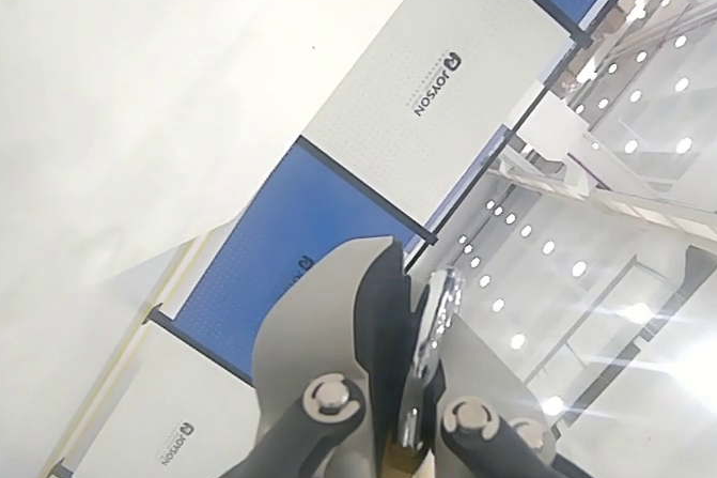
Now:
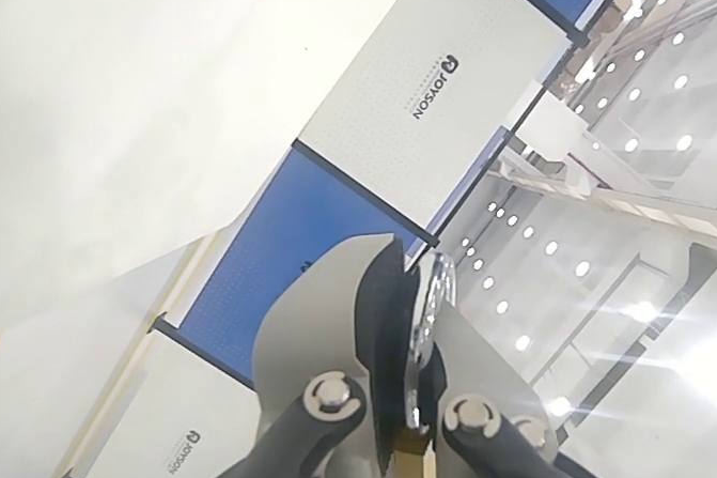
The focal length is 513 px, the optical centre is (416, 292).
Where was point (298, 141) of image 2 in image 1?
[302, 137]
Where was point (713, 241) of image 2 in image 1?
[710, 244]
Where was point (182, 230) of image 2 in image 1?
[183, 227]
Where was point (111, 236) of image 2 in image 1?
[114, 235]
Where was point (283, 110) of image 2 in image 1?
[289, 110]
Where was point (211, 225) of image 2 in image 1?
[211, 222]
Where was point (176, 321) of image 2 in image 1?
[172, 312]
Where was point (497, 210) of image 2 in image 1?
[495, 208]
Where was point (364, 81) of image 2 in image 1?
[366, 77]
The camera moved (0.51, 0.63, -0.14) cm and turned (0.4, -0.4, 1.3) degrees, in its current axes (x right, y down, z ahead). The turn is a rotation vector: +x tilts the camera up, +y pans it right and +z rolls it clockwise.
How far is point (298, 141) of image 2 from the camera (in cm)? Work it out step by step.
Match in image 1: (302, 137)
Lens distortion: small
Without the rotation = (302, 137) rotated by (-0.4, 0.4, -1.3) degrees = (303, 144)
Shift in x = 303 - 298 = 5 px, too small to triangulate
Depth ≈ 300.1 cm
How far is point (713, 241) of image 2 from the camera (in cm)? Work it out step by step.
Match in image 1: (710, 244)
Lens distortion: small
Without the rotation = (710, 244) rotated by (-0.4, 0.4, -1.3) degrees = (713, 241)
Shift in x = 713 - 713 = 0 px, too small to triangulate
Depth ≈ 552.5 cm
